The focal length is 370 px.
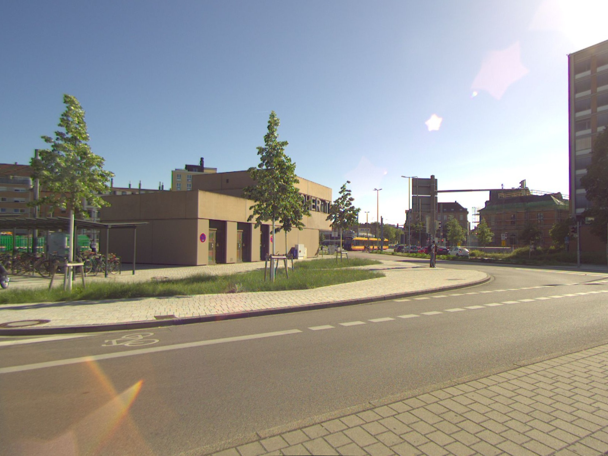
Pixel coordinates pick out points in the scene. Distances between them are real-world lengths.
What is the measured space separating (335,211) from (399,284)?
49.8ft

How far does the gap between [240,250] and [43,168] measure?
18.1m

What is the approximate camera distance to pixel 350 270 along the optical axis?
56.2ft

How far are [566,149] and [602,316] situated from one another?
8162 centimetres

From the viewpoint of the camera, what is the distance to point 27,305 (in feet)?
29.0

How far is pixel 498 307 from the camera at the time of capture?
8.18 m

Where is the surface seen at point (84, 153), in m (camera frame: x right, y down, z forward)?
(-6.51, -2.13, 11.33)

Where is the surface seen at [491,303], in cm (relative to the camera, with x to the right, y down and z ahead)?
(444, 171, 867)

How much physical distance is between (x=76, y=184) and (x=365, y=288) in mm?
8784

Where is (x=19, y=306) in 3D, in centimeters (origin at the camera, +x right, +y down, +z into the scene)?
(-653, 173, 882)

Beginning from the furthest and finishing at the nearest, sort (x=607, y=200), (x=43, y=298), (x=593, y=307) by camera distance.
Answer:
(x=607, y=200), (x=43, y=298), (x=593, y=307)

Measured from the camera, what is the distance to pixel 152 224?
25.0m

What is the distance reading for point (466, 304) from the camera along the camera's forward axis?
8576 millimetres

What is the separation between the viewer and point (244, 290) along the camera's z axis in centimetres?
1144

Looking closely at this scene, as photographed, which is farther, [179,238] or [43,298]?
[179,238]

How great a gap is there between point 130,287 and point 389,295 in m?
7.65

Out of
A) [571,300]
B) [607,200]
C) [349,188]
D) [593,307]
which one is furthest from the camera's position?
[607,200]

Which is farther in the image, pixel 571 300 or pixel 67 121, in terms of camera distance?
pixel 67 121

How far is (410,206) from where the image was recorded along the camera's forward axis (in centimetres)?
2619

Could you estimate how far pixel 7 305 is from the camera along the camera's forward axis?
28.9 feet

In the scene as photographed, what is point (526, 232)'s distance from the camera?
50.9m

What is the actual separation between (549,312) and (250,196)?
9.75 meters

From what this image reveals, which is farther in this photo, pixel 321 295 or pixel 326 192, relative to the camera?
pixel 326 192
